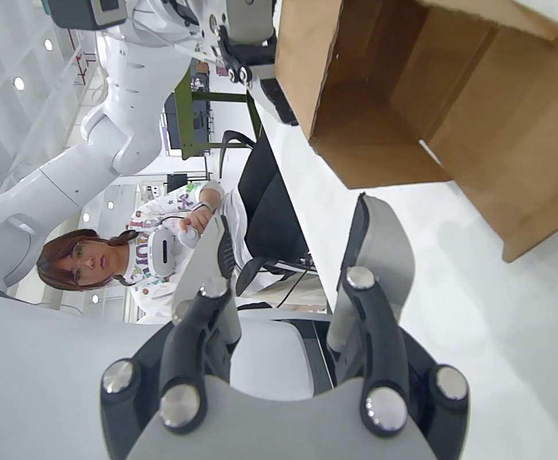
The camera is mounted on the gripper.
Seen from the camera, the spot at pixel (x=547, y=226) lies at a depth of 10 centimetres.
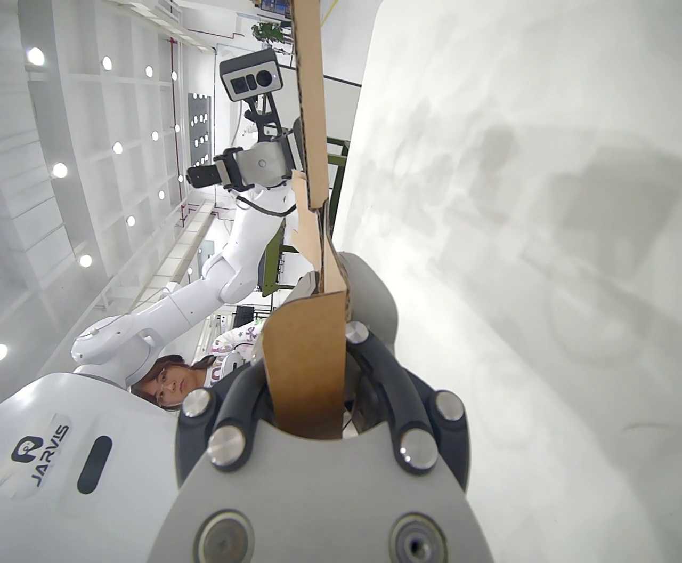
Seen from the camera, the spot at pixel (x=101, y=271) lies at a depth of 451 centimetres.
